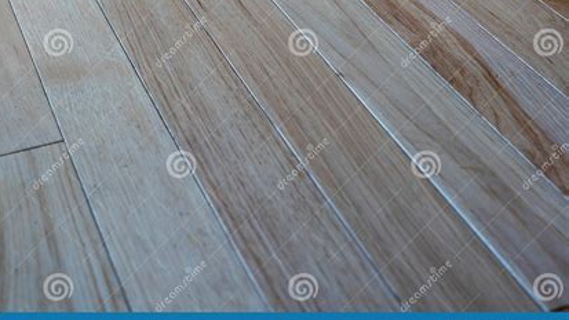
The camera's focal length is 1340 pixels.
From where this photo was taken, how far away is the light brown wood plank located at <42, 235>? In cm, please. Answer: About 89.2cm.
